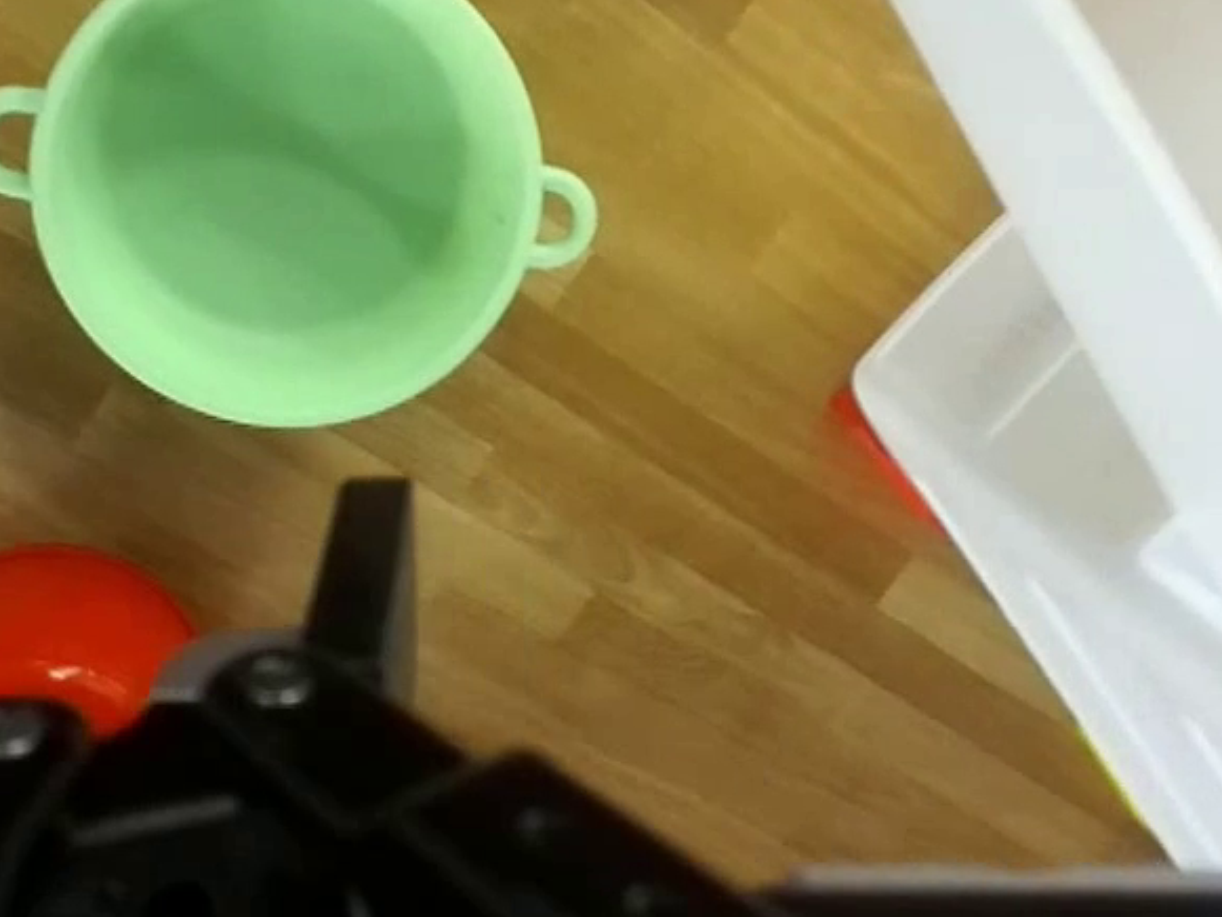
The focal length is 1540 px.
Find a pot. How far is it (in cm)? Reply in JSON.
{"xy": [280, 184], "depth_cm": 52.2}
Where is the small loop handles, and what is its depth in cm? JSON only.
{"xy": [585, 215], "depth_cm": 51.5}
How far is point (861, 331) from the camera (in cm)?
58.9
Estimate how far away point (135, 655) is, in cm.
51.8
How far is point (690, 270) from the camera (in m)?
0.568
